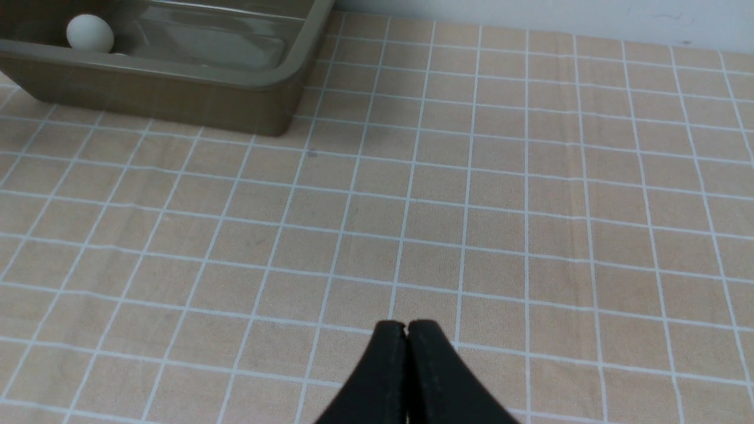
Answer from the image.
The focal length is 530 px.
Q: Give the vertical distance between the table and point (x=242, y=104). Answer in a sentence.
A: It's 4.9 cm up.
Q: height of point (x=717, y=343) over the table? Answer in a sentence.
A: Its height is 0.0 cm.
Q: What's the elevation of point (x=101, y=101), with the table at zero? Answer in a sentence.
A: It's 2.0 cm up.
